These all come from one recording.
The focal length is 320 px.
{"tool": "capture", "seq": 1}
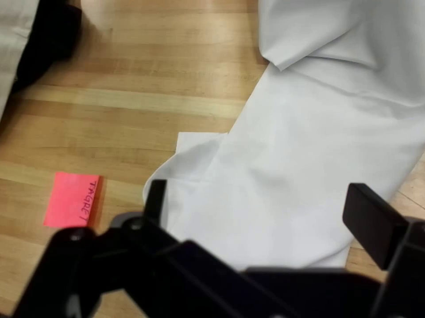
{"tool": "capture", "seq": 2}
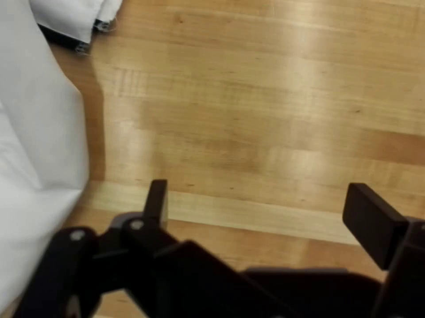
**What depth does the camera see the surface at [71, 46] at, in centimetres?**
28.2

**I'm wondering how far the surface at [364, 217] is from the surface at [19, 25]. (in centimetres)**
24.8

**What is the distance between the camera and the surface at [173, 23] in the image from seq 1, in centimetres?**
48.4

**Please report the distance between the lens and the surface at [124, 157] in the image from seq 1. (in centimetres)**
45.3

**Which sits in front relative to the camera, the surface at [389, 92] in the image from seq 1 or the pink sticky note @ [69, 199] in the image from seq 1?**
surface at [389, 92] in the image from seq 1

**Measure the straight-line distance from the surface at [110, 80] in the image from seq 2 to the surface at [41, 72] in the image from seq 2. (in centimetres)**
6.8

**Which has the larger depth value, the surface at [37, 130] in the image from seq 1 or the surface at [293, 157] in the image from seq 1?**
surface at [37, 130] in the image from seq 1

